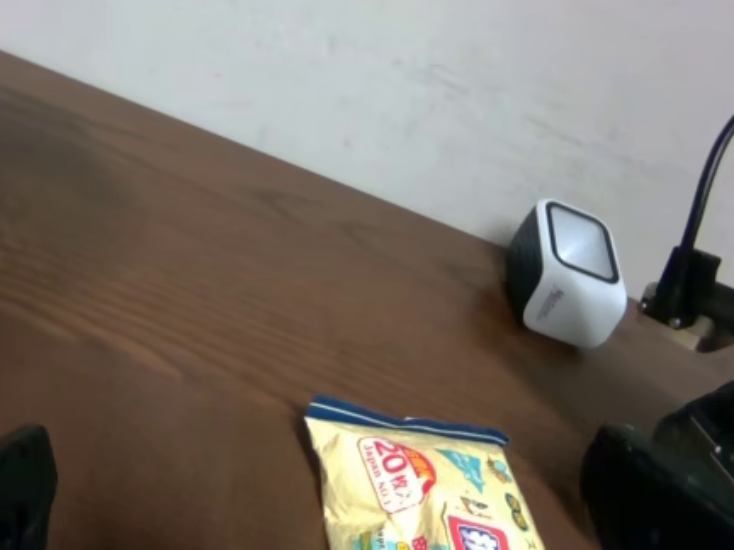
Looking down the gripper's axis, the fingertips are behind the yellow snack bag located at (422, 498) by eleven centimetres.
Relative to the gripper, the yellow snack bag located at (422, 498) is on the right.
In the tool frame, the up-or-down offset from the tool line to the yellow snack bag located at (422, 498) is fourteen centimetres down.
